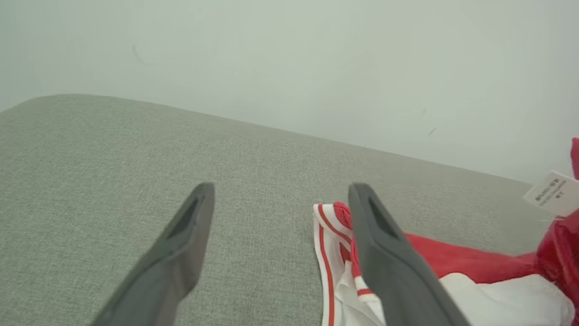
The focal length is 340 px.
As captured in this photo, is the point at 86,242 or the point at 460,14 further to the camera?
the point at 460,14

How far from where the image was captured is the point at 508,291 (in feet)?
0.762

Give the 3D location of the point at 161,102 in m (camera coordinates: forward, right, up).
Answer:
(0.620, -0.240, 0.113)

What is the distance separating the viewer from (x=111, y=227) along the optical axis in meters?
0.245

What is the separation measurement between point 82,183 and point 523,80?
0.711m

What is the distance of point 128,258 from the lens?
0.226 meters

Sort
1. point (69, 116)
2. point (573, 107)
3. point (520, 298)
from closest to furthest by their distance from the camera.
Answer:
1. point (520, 298)
2. point (69, 116)
3. point (573, 107)

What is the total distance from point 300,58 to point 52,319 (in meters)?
0.512

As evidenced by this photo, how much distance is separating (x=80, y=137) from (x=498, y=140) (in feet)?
2.339

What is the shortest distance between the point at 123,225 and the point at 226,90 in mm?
407

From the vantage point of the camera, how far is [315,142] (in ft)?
1.476

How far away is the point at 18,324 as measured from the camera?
0.177m

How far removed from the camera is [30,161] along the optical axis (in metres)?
0.294

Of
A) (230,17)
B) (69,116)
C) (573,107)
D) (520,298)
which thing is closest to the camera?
(520,298)

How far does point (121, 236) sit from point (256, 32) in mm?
432

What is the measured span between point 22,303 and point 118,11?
50.8 cm

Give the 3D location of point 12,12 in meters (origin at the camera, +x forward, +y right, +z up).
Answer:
(0.537, -0.473, 0.257)

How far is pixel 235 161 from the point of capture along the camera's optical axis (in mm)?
356

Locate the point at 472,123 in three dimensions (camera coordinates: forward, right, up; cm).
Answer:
(65.8, 35.0, 7.6)

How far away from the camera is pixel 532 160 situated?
69.9cm

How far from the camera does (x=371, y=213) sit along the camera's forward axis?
0.298 ft

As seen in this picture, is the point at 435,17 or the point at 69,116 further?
the point at 435,17

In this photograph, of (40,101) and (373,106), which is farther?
(373,106)
